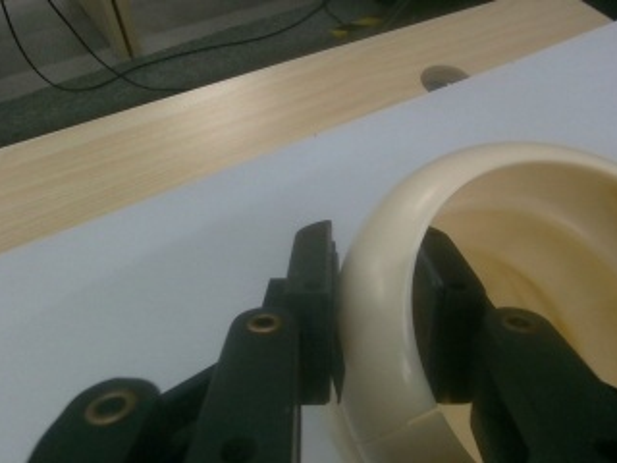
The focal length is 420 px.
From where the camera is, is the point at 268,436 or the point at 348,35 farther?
the point at 348,35

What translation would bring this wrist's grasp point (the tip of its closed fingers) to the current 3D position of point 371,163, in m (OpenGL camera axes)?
(0.026, 0.052, -0.160)

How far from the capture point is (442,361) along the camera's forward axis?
0.073m

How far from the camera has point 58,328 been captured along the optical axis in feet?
0.668

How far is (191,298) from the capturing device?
215 millimetres

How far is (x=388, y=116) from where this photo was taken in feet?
0.977

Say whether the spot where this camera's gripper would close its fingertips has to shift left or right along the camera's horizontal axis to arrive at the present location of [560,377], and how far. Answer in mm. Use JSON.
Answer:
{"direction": "right", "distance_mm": 19}

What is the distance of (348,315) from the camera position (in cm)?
7.6

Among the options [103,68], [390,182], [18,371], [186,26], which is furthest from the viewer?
[186,26]

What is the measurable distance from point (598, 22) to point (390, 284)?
1.708ft

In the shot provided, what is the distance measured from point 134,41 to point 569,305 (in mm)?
1424

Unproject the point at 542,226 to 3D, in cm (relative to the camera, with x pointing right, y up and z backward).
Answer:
(6.7, 0.1, -11.7)

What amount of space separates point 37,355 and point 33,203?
4.41 inches

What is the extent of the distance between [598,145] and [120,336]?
33.7cm

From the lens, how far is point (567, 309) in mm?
131

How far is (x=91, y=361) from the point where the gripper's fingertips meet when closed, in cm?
15.1

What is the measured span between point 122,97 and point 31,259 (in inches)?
44.95

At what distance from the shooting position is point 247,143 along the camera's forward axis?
0.306 meters

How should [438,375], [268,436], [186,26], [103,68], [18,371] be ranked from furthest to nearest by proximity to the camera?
[186,26] → [103,68] → [18,371] → [438,375] → [268,436]

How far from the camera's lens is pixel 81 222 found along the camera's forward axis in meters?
0.261

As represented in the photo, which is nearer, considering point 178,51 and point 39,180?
point 39,180

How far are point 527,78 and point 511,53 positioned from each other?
73mm

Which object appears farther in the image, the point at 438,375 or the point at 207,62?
the point at 207,62

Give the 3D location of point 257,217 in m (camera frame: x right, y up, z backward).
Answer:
(-0.029, 0.008, -0.245)

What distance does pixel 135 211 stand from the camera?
0.243m

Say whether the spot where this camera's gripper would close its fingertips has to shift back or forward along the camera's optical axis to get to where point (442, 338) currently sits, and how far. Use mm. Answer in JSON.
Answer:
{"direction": "back", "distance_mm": 41}

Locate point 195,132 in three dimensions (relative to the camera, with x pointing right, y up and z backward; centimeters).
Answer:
(-8.2, 7.2, -30.8)
